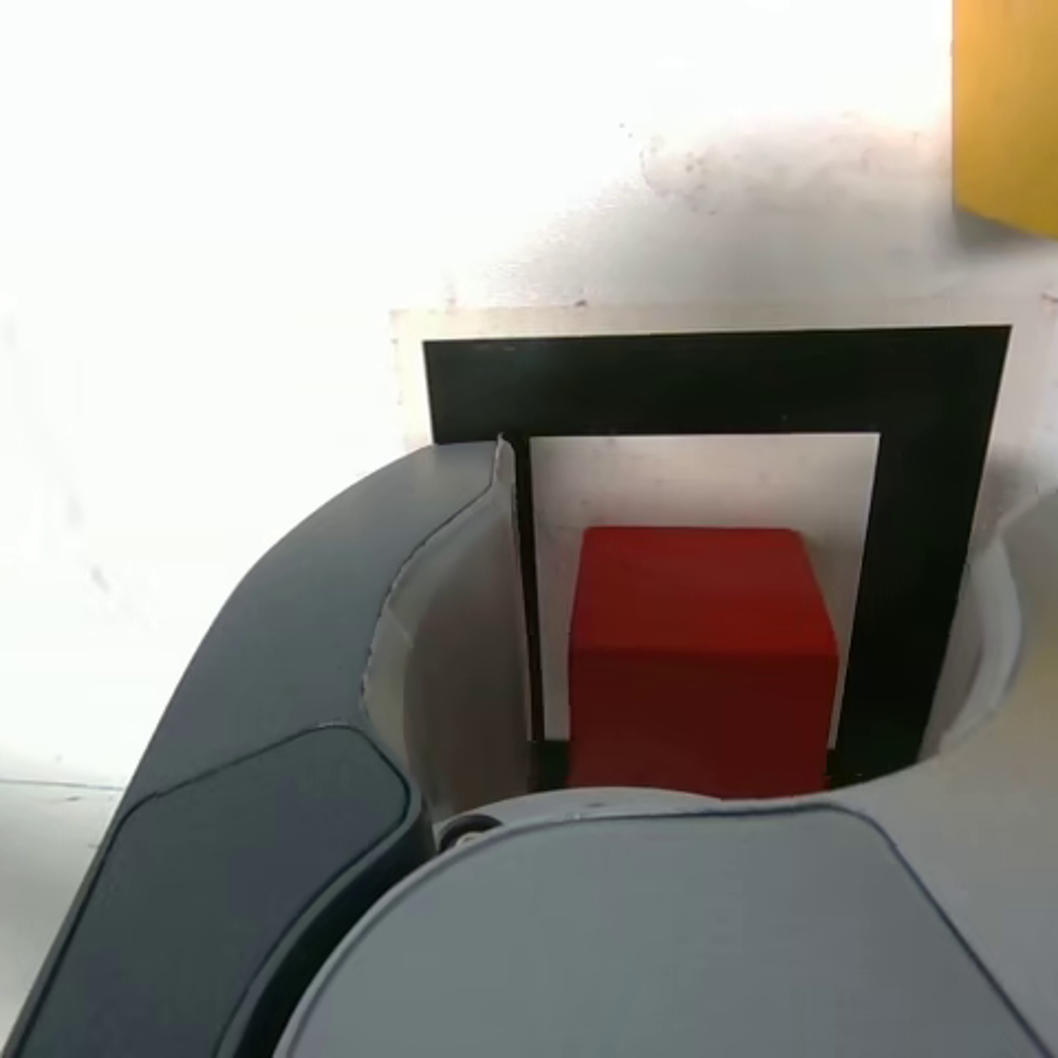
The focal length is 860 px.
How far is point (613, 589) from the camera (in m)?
0.140
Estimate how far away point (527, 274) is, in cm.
14.4
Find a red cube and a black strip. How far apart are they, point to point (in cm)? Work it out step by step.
Red cube: pixel (702, 644), depth ≈ 12.6 cm
Black strip: pixel (918, 386), depth ≈ 14.4 cm
Difference in the image plane ≈ 5.8 cm
Depth difference = 14.4 - 12.6 = 1.8 cm
Total distance = √(difference in the image plane² + depth difference²) = √(5.8² + 1.8²) = 6.1 cm
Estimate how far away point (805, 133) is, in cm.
12.9
